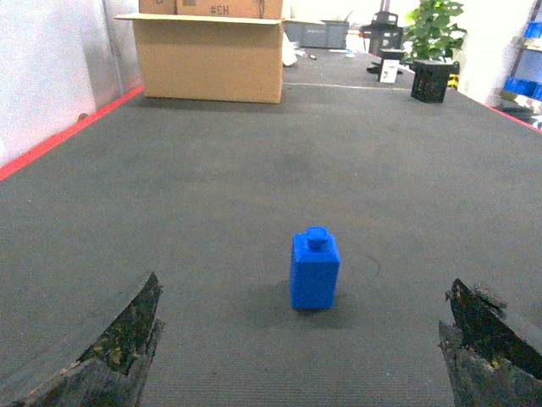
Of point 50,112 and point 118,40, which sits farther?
point 118,40

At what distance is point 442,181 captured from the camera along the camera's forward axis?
682 mm

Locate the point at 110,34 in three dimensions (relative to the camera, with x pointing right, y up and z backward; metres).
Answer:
(-0.549, 0.575, -1.103)

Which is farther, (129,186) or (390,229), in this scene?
(129,186)

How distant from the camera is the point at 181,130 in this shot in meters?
0.891

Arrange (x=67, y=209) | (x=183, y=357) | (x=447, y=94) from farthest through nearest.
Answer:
(x=447, y=94), (x=67, y=209), (x=183, y=357)

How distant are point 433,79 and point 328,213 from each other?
96.3 cm

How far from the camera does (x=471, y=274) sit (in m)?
0.439

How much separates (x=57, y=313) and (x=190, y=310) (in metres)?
0.141

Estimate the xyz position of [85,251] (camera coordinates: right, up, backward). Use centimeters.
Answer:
(-25.7, -5.3, -45.2)

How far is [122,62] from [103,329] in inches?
53.06

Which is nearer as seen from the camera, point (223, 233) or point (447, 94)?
point (223, 233)

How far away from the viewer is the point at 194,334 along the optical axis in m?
0.348

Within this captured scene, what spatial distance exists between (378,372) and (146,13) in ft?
3.884

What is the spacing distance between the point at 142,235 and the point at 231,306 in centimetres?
19.3

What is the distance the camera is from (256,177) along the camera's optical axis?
662 millimetres

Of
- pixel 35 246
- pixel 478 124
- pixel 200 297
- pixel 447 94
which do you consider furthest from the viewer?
pixel 447 94

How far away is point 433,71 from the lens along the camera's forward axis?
4.021 ft

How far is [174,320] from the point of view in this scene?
36.1 cm

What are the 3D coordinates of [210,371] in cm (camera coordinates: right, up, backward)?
(-6.4, -14.8, -31.5)

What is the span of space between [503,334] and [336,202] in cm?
51.8

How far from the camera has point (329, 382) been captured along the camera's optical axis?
310 millimetres

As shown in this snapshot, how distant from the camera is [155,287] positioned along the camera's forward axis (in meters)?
0.097
